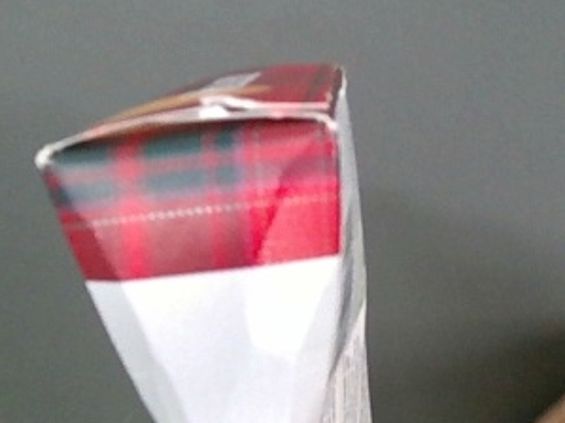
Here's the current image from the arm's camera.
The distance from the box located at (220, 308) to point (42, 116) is 375 millimetres.
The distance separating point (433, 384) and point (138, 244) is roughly 386 millimetres.
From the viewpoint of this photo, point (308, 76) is 174 millimetres away.
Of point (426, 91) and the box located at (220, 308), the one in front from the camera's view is the box located at (220, 308).
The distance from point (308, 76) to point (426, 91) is 267 millimetres.
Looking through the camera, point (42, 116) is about 461 millimetres away.
